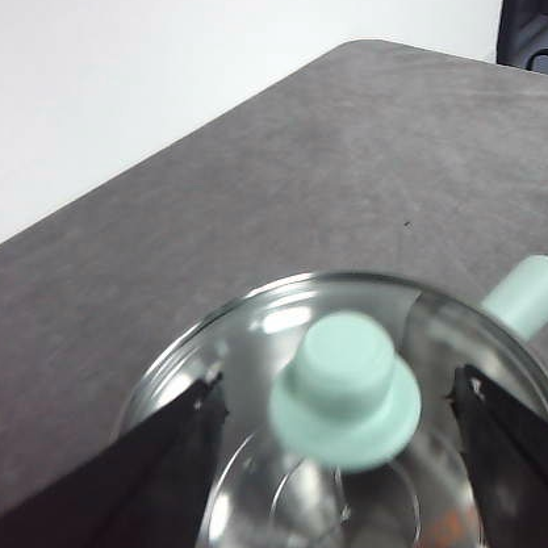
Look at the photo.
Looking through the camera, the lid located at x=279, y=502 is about 24 centimetres away.
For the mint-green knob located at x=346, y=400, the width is 4 centimetres.
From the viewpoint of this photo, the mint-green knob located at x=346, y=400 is 18 centimetres away.
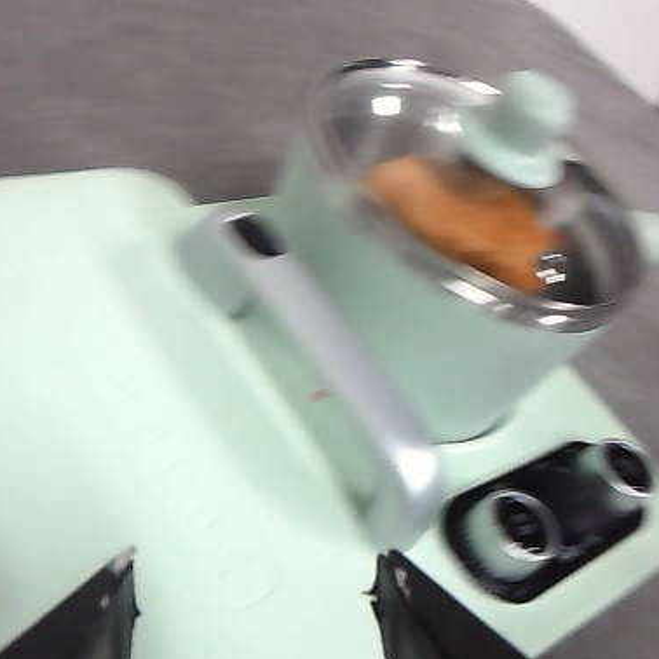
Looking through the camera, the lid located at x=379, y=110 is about 37 centimetres away.
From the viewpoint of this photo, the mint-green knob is 31 centimetres away.
